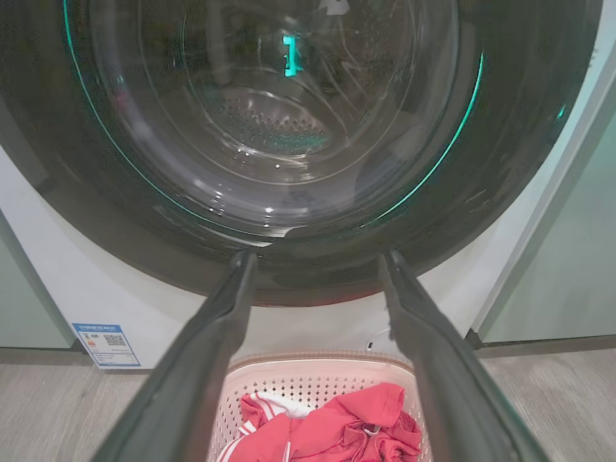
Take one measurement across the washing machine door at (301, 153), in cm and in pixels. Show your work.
Actual size ≈ 47.0 cm
Edge pixels: (8, 153), (548, 153)
Size in the image = 548 − 8 = 540 px
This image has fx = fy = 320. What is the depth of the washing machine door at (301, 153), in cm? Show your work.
Depth = focal length × actual size / size in the image = 320 × 47.0 / 540 = 27.9 cm
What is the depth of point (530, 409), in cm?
53.6
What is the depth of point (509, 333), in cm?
53.4
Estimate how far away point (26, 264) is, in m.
0.38
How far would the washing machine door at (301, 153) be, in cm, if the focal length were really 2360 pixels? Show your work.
Depth = focal length × actual size / size in the image = 2360 × 47.0 / 540 = 205.4 cm
